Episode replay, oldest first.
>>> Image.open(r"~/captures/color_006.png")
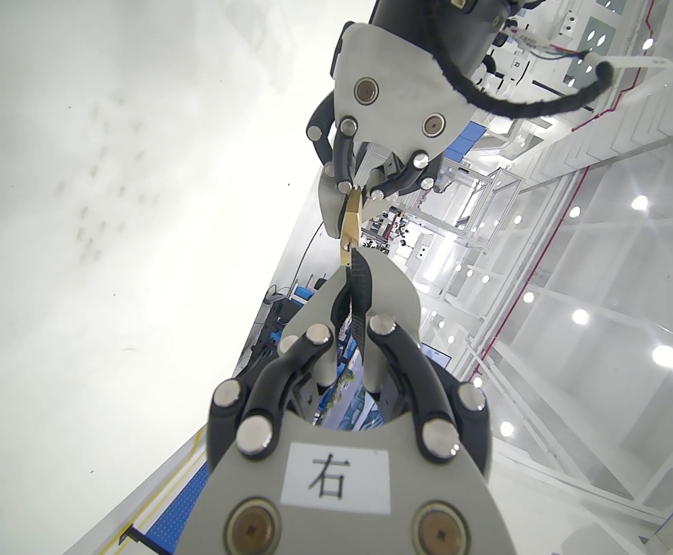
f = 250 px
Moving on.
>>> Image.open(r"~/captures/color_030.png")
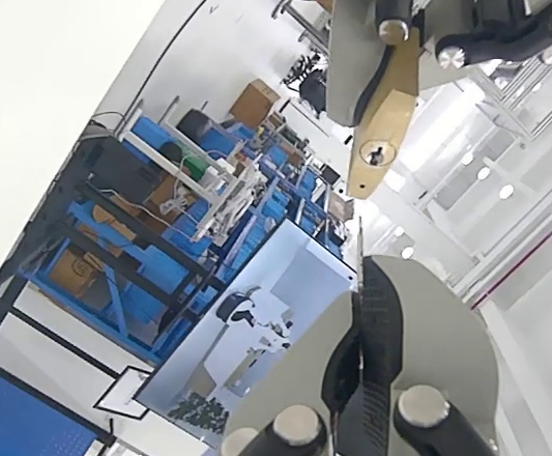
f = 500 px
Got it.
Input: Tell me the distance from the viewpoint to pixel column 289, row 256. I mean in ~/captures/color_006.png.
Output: Looks like 2.66 metres.
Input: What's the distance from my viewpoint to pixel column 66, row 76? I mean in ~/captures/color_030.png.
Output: Roughly 0.43 metres from the viewpoint.
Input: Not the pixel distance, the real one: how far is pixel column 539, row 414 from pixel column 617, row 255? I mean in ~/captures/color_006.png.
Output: It comes to 3.18 metres.
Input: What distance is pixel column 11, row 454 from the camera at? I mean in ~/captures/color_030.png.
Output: Pixel column 11, row 454 sits about 3.07 metres away.
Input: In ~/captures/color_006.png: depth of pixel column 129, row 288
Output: The depth is 0.22 metres.
